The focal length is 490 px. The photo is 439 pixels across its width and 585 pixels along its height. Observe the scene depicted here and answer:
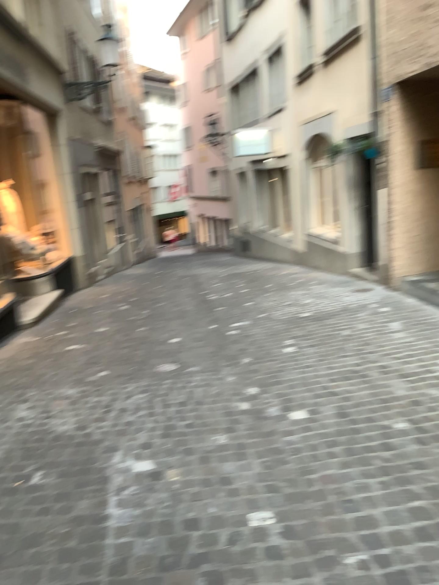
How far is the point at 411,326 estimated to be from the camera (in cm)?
478

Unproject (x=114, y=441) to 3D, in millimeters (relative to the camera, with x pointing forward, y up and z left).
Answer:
(2988, -918, 648)

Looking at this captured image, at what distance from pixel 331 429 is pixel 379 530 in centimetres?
89

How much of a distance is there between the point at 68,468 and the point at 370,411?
73.5 inches

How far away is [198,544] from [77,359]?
290cm

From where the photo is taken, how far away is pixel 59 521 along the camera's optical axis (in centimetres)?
225

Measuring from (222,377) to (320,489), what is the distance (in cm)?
169

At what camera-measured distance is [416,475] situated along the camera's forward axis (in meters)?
2.44

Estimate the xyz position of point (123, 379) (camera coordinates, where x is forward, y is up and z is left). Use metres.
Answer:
(4.04, -0.73, 0.80)

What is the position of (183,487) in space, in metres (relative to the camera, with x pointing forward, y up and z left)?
(2.47, -0.99, 0.19)

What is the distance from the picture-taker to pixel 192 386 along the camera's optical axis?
12.6ft

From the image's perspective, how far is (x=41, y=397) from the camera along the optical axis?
3736mm

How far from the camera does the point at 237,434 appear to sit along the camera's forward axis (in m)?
3.00

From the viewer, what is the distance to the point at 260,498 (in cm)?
235

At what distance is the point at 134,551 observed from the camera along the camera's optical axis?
6.69 ft

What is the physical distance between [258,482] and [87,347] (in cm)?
297

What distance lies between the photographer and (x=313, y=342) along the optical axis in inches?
182
